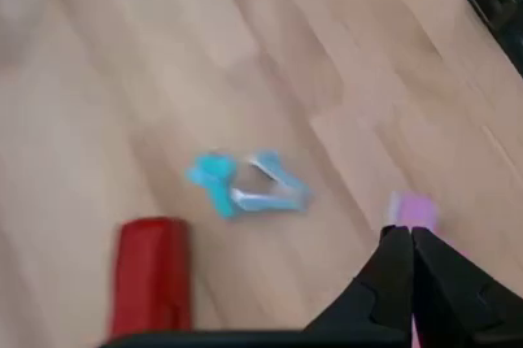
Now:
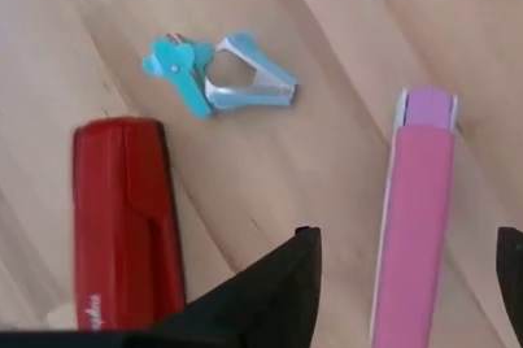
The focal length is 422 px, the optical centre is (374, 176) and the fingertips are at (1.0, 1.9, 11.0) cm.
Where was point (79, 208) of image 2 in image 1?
[119, 296]
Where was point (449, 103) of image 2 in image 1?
[431, 209]
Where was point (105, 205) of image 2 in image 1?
[143, 291]
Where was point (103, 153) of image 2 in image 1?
[144, 247]
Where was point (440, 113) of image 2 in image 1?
[426, 218]
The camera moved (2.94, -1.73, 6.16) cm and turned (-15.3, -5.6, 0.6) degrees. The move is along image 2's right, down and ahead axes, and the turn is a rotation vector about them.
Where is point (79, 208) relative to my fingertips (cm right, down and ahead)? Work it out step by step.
Match in image 1: (119, 296)
Lens distortion: small
With the camera's turn undone = (119, 296) rotated by (15.3, 5.6, -0.6) degrees = (181, 179)
Shift in x = 181 - 79 = 102 px
Pixels from centre = 181 - 374 = -193 px
Depth = (focal length × move right - pixels from centre × move ahead) / shift = (422 × 2.94 - (-193) × 6.16) / 102 = (1240.68 - (-1188.88)) / 102 = 2429.56 / 102 = 23.8 cm
Right of the camera ≈ -16.9 cm
Down from the camera ≈ 1.8 cm
Offset = (right, down, depth) - fingertips = (-16.9, 1.8, 23.8) - (1.0, 1.9, 11.0) = (-17.9, -0.1, 12.8) cm
Would closing now pinch that exact spot? no
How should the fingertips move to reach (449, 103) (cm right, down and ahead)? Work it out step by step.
Match in image 1: (431, 209)
Lens distortion: small
With the camera's turn undone = (431, 209) rotated by (15.3, 5.6, -0.6) degrees = (475, 94)
Shift in x = 475 - 449 = 26 px
Pixels from centre = 475 - 374 = 101 px
Depth = (focal length × move right - pixels from centre × move ahead) / shift = (422 × 2.94 - 101 × 6.16) / 26 = (1240.68 - 622.16) / 26 = 618.52 / 26 = 23.8 cm
Right of the camera = (x - centre x) × depth / focal length = (449 - 374) × 23.8 / 422 = 4.2 cm
Down from the camera = (y - centre y) × depth / focal length = (103 - 176) × 23.8 / 422 = -4.1 cm
Offset = (right, down, depth) - fingertips = (4.2, -4.1, 23.8) - (1.0, 1.9, 11.0) = (3.2, -6.0, 12.8) cm
Would closing now pinch that exact spot? no
